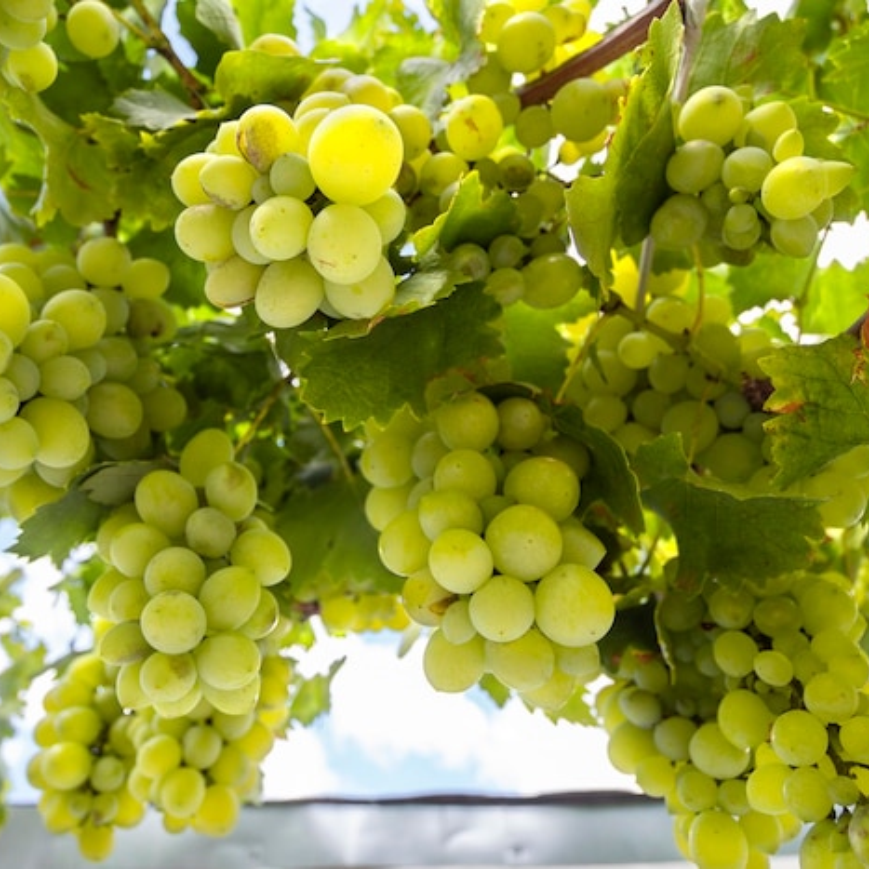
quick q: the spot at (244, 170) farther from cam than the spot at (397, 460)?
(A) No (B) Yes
(A)
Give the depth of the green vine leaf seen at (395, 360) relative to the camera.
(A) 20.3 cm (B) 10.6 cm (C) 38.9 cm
(C)
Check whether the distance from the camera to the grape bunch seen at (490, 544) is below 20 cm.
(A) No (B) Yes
(A)
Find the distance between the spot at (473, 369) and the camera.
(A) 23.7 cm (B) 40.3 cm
(B)
